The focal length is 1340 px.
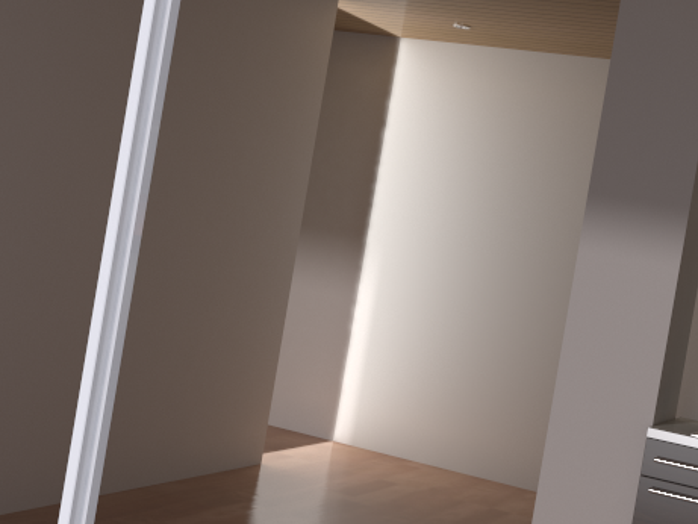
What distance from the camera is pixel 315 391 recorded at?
8979 mm

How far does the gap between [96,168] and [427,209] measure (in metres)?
3.19

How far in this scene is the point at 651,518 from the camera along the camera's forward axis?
497 centimetres

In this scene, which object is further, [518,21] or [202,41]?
[518,21]

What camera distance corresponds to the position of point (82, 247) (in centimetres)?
594

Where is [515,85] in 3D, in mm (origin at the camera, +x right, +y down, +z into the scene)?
(1054, -1116, 8448)

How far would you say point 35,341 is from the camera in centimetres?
576

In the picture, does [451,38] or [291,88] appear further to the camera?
[451,38]

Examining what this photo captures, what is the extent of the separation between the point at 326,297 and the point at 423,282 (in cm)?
71

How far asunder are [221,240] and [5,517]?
189cm

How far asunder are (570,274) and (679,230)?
10.6ft

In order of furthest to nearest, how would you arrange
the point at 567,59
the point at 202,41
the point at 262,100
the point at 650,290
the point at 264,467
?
the point at 567,59, the point at 264,467, the point at 262,100, the point at 202,41, the point at 650,290

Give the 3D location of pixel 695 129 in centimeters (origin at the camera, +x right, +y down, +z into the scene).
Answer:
(131, -50, 503)

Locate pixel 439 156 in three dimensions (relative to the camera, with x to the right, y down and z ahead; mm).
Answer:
(588, -681, 8656)

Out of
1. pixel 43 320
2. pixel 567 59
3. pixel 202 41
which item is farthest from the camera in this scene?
pixel 567 59

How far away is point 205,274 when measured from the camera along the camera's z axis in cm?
688

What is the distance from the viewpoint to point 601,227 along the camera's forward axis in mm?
5173

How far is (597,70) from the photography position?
8.22 metres

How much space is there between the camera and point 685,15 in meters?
5.06

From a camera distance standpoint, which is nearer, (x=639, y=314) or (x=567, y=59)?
(x=639, y=314)

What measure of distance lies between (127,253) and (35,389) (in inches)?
156

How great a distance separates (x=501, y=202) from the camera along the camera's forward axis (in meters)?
8.46

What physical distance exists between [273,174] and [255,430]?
4.81ft
